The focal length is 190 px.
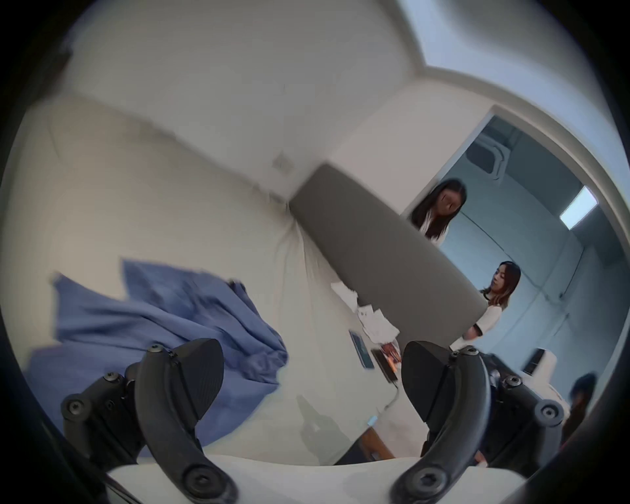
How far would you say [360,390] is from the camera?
0.467 meters

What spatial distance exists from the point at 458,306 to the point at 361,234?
64.6 cm

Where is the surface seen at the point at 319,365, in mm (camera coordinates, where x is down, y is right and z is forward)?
(309, 12, 454)

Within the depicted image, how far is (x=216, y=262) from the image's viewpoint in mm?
461

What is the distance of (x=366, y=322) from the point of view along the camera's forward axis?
84.3cm

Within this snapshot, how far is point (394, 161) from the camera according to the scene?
110.6cm

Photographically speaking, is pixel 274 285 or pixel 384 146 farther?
pixel 384 146

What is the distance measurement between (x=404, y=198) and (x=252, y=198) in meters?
0.927

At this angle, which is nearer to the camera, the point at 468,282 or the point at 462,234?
the point at 468,282

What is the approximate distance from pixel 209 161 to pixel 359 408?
1.438 m

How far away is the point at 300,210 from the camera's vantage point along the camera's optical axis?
141.4 centimetres

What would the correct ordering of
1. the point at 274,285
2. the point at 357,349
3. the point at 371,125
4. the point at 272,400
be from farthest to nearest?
the point at 371,125, the point at 357,349, the point at 274,285, the point at 272,400

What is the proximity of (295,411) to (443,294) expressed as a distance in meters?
0.766

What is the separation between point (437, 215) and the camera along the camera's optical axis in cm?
99.1

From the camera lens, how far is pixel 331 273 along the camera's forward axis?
1.129m

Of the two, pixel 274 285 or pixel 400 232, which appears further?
pixel 400 232

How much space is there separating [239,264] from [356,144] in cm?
134.1

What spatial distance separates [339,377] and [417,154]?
51.48 inches

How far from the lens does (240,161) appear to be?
3.741ft

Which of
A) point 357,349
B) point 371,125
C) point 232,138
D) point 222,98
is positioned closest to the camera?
point 357,349

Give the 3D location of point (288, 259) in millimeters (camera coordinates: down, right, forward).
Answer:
(30, -120, 825)

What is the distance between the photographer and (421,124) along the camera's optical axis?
1029 millimetres

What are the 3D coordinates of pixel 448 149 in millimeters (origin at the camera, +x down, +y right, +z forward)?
(-670, 861, 885)
